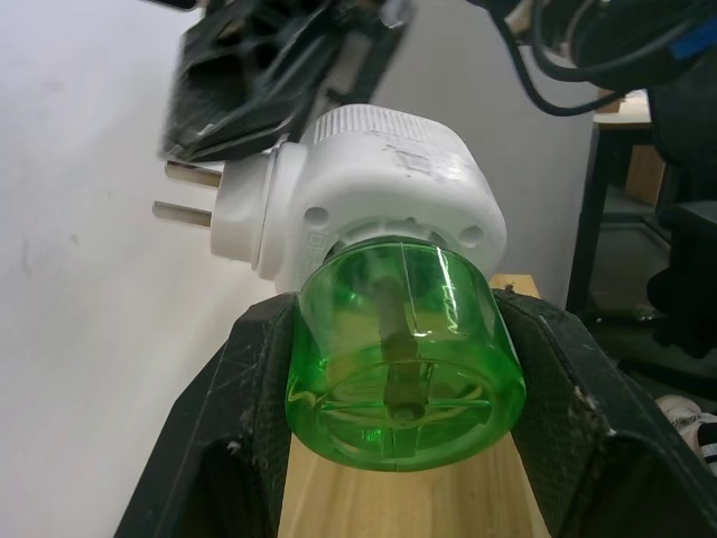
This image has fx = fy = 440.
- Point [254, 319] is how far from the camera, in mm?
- 80 mm
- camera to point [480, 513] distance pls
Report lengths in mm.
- 241 mm
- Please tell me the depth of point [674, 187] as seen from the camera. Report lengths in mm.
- 898 mm
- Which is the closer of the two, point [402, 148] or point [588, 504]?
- point [588, 504]
